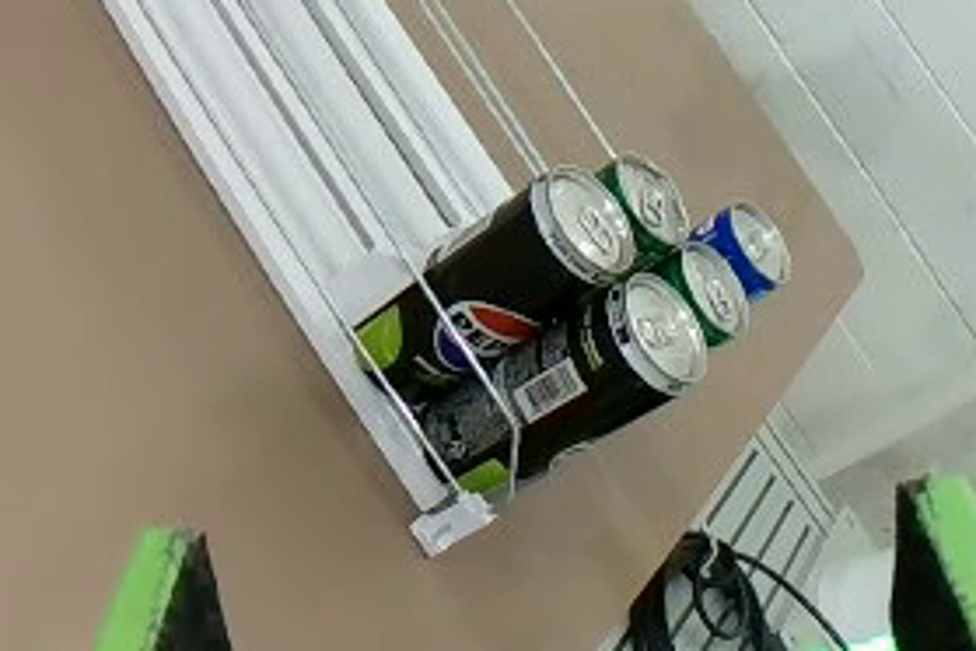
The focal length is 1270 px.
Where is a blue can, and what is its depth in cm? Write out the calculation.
Location: (750, 243)
Endpoints: (720, 214), (780, 282)
Size in the image = √((780 − 720)² + (282 − 214)²) = 91 px
Actual size ≈ 4.9 cm
Distance = focal length × actual size ÷ size in the image = 1270 × 4.9 ÷ 91 = 68.4 cm
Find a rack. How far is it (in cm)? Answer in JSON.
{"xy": [313, 113], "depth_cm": 67.0}
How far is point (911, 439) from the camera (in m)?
2.198
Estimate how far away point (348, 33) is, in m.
0.736
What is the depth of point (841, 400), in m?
2.252
